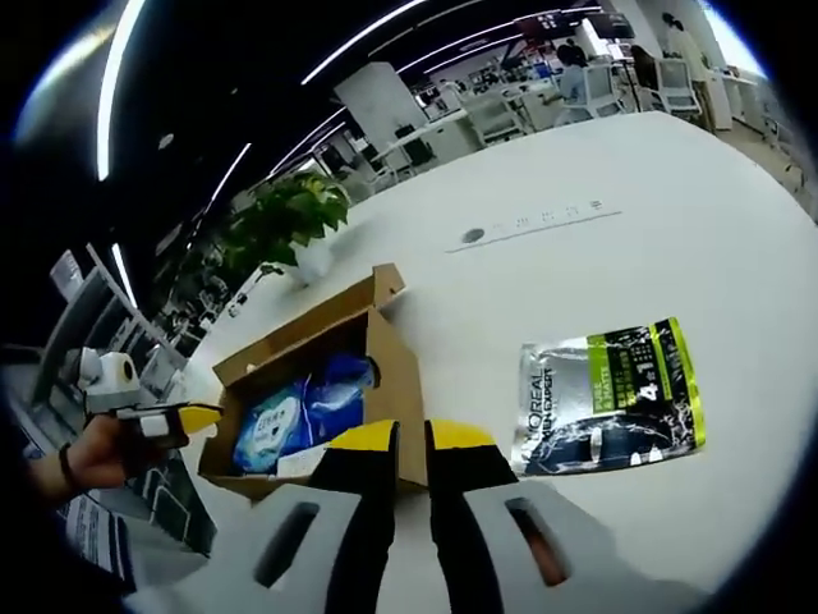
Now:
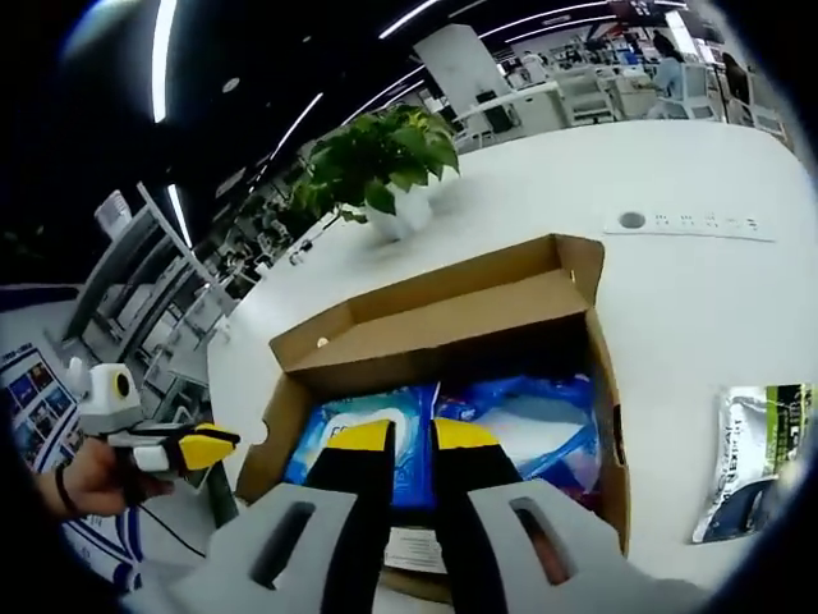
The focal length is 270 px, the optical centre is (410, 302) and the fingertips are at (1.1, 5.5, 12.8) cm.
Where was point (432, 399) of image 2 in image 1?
[304, 385]
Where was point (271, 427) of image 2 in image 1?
[219, 426]
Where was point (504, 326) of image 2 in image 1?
[327, 329]
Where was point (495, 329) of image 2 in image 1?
[323, 331]
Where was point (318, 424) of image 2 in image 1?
[252, 422]
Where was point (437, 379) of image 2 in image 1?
[308, 371]
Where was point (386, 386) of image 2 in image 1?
[283, 384]
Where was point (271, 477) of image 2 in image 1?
[224, 463]
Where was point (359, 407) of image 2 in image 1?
[273, 403]
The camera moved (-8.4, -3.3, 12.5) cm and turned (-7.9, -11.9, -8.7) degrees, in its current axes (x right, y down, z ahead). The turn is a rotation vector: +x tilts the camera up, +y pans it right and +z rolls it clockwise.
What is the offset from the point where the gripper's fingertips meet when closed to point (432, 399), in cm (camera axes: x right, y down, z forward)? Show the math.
Match in image 1: (304, 385)
Lens distortion: too large to triangulate
Estimated depth ≈ 19.3 cm
Right of the camera ≈ 1.6 cm
Down from the camera ≈ 7.3 cm
Offset = (right, down, depth) - fingertips = (1.6, 7.3, 19.3) - (1.1, 5.5, 12.8) = (0.5, 1.8, 6.5) cm
Between the fingers? no
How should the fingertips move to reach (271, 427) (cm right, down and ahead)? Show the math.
Match in image 1: (219, 426)
Lens distortion: too large to triangulate
Estimated depth ≈ 22.7 cm
Right of the camera ≈ -14.1 cm
Down from the camera ≈ 12.8 cm
Offset = (right, down, depth) - fingertips = (-14.1, 12.8, 22.7) - (1.1, 5.5, 12.8) = (-15.2, 7.3, 9.9) cm
Between the fingers? no
